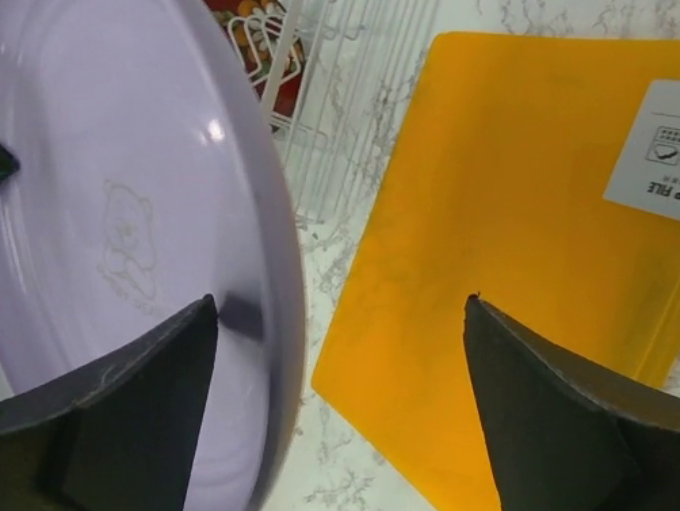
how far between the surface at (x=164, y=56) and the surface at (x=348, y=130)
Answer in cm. That's roughly 34.9cm.
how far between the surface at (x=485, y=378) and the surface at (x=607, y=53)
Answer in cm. That's roughly 26.9cm.
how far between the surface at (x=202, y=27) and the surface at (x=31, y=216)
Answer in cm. That's roughly 15.9cm.
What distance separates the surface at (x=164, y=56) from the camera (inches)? I'd say 5.4in.
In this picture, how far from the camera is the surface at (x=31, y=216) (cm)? About 22.4cm from the camera.
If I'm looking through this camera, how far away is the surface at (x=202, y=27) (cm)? 10.7cm, roughly.
